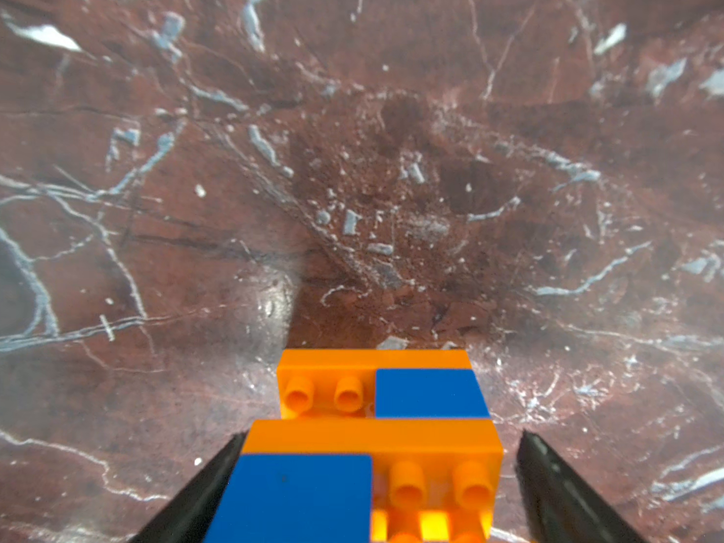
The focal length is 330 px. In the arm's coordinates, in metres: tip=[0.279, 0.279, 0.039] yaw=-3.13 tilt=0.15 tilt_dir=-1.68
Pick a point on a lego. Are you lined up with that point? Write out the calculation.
Lego: at (413, 392)
Spot straight below the gripper: (385, 450)
Error right in the picture ≈ 0.008 m
Error up in the picture ≈ 0.017 m
Picture right, in the arm's axes = (cos(yaw), sin(yaw)) = (cos(-3.13), sin(-3.13)) = (-1.000, -0.012)
Picture up, in the arm's axes = (-sin(yaw), cos(yaw)) = (0.012, -1.000)
Move = error right × picture right + error up × picture up = 0.008 × (-1.000, -0.012) + 0.017 × (0.012, -1.000) = (-0.008, -0.017) m
Goal = tip + move = (0.279, 0.279) + (-0.008, -0.017) = (0.271, 0.262) m
Distance to move = √((-0.008)² + (-0.017)²) = 0.019 m
Lined up (within 0.02 m)? 0.019 < 0.02, so yes
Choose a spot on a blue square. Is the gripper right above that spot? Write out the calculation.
Blue square: at (295, 504)
Spot straight below the gripper: (385, 450)
Error right in the picture ≈ -0.019 m
Error up in the picture ≈ 0.013 m, ignoring height (the point only appears below the landing spot because of the viewpoint)
Picture right, in the arm's axes = (cos(yaw), sin(yaw)) = (cos(-3.13), sin(-3.13)) = (-1.000, -0.012)
Picture up, in the arm's axes = (-sin(yaw), cos(yaw)) = (0.012, -1.000)
Move = error right × picture right + error up × picture up = -0.019 × (-1.000, -0.012) + 0.013 × (0.012, -1.000) = (0.019, -0.013) m
Goal = tip + move = (0.279, 0.279) + (0.019, -0.013) = (0.298, 0.266) m
Distance to move = √(0.019² + (-0.013)²) = 0.023 m
Lined up (within 0.02 m)? 0.023 ≥ 0.02, so no
